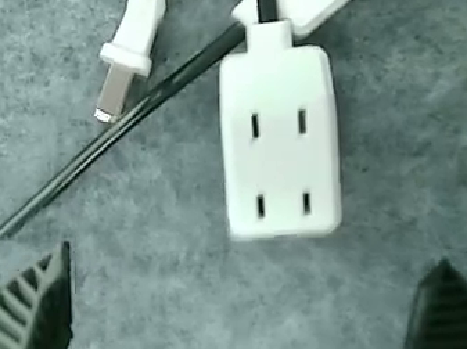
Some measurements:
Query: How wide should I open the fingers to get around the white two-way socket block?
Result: approximately 3.0 centimeters
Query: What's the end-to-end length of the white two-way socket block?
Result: approximately 5.6 centimeters
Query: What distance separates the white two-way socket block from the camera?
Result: approximately 16.2 centimeters
